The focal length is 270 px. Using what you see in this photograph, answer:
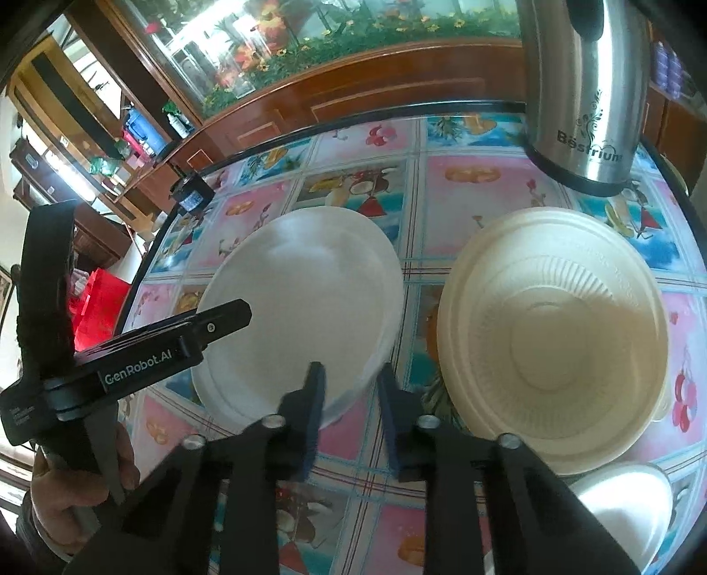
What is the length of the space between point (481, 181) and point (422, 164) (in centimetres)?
6.4

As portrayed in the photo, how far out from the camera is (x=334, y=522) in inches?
5.13

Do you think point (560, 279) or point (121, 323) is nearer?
point (560, 279)

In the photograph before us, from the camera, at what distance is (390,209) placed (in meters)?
0.229

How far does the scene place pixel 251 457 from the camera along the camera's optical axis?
62mm

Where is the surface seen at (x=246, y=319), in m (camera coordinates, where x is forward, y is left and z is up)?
(0.174, 0.070, -0.013)

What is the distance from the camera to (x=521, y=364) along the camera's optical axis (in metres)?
0.138

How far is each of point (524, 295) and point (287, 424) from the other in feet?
0.528

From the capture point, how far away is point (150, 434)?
216 mm

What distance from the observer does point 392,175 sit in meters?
0.250

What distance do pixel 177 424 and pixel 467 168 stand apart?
37.5 centimetres

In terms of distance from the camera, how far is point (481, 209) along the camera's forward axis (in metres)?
0.196

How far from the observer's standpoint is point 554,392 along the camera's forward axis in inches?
4.78

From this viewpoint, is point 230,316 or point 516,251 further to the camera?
point 230,316

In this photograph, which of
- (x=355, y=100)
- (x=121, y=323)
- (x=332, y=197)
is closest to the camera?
(x=332, y=197)

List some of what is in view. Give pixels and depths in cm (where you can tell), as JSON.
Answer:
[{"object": "shallow white foam plate", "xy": [309, 301], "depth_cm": 19.3}, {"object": "fruit-print tablecloth", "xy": [477, 186], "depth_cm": 20.8}, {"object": "smaller white bowl", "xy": [628, 513]}, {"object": "ribbed cream round bowl", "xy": [553, 336], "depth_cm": 13.6}]

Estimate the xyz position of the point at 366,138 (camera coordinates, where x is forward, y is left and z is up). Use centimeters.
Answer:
(29.7, -2.0, 20.1)

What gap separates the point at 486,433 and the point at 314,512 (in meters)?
0.124
